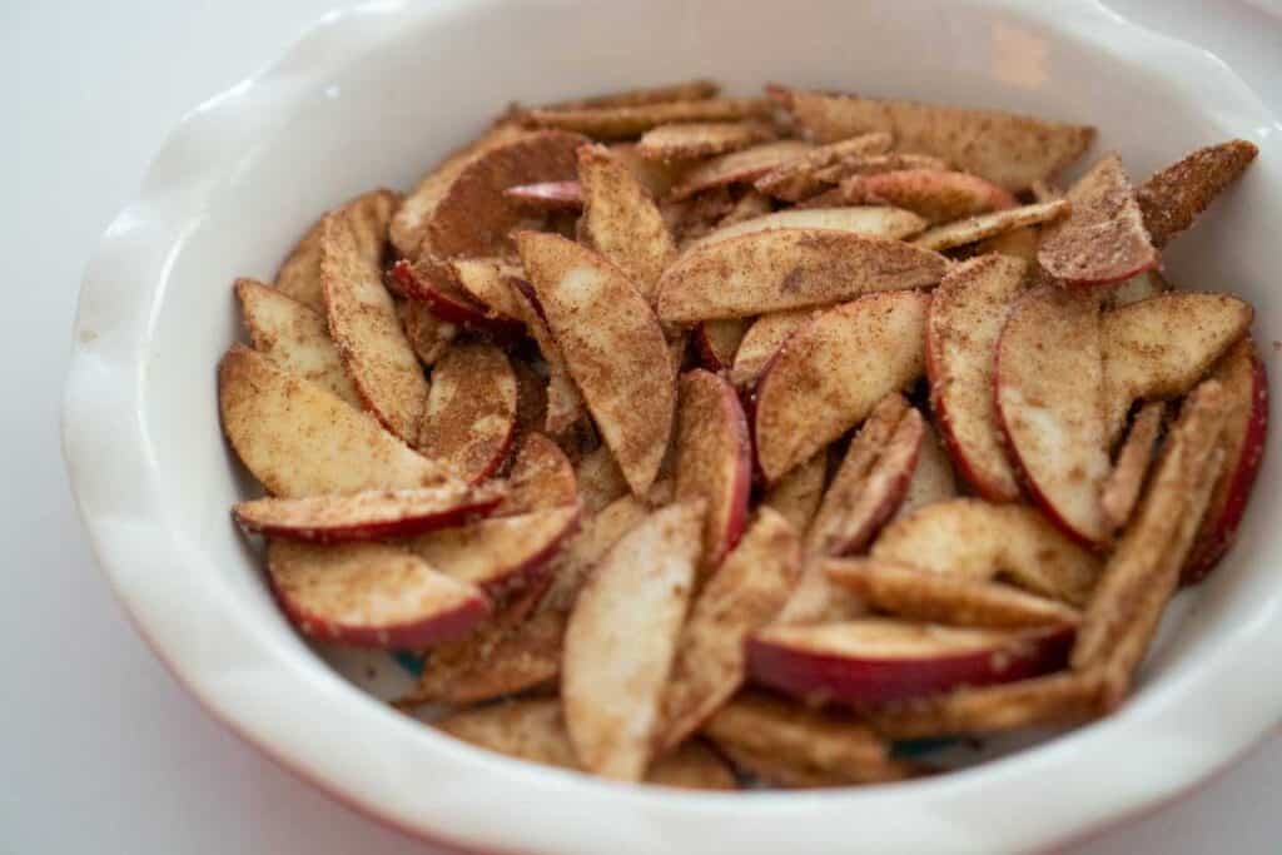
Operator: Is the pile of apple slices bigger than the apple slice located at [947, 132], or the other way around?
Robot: the pile of apple slices
